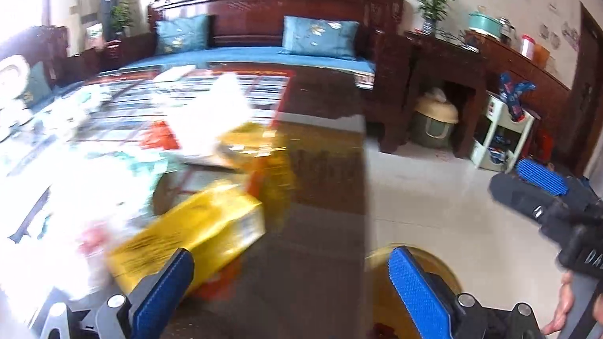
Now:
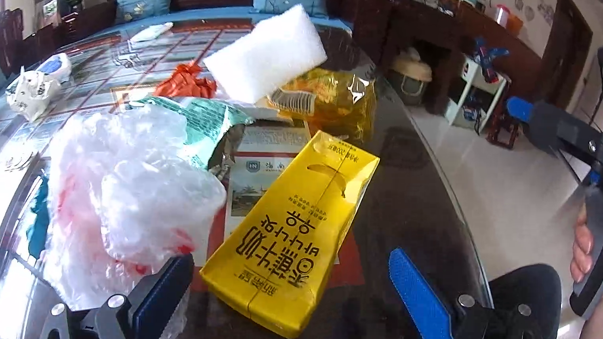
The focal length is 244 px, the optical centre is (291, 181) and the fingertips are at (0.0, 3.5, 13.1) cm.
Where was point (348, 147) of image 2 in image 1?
[233, 196]
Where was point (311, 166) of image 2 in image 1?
[197, 206]
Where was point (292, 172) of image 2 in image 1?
[182, 209]
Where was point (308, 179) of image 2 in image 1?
[190, 214]
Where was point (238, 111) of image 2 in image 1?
[173, 163]
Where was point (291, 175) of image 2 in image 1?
[180, 211]
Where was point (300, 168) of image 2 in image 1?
[189, 206]
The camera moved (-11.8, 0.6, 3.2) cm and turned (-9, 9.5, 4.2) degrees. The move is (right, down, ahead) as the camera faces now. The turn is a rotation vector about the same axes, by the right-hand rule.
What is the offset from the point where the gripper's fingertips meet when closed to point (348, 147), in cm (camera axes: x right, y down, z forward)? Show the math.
Same point in image 1: (233, 196)
Lens distortion: small
With the camera's turn undone = (233, 196) rotated by (9, -9.5, -4.2) degrees = (188, 163)
Shift in x = 188 − 348 = -160 px
Pixels from centre = 188 − 291 = -103 px
Depth = (focal length × move right − pixels from centre × move ahead) / shift = (244 × (-11.8) − (-103) × 3.2) / (-160) = (-2879.2 − (-329.6)) / (-160) = -2549.6 / (-160) = 15.9 cm
Right of the camera = (x − centre x) × depth / focal length = (348 − 291) × 15.9 / 244 = 3.7 cm
Down from the camera = (y − centre y) × depth / focal length = (147 − 181) × 15.9 / 244 = -2.2 cm
Offset = (right, down, depth) − fingertips = (3.7, -2.2, 15.9) − (0.0, 3.5, 13.1) = (3.7, -5.7, 2.8) cm
Would closing now pinch that exact spot? no
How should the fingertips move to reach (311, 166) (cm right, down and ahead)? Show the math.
Same point in image 1: (197, 206)
Lens distortion: small
With the camera's turn undone = (197, 206) rotated by (9, -9.5, -4.2) degrees = (149, 177)
Shift in x = 149 − 311 = -162 px
Pixels from centre = 149 − 291 = -142 px
Depth = (focal length × move right − pixels from centre × move ahead) / shift = (244 × (-11.8) − (-142) × 3.2) / (-162) = (-2879.2 − (-454.4)) / (-162) = -2424.8 / (-162) = 15.0 cm
Right of the camera = (x − centre x) × depth / focal length = (311 − 291) × 15.0 / 244 = 1.2 cm
Down from the camera = (y − centre y) × depth / focal length = (166 − 181) × 15.0 / 244 = -0.9 cm
Offset = (right, down, depth) − fingertips = (1.2, -0.9, 15.0) − (0.0, 3.5, 13.1) = (1.2, -4.4, 1.9) cm
Would closing now pinch that exact spot? no
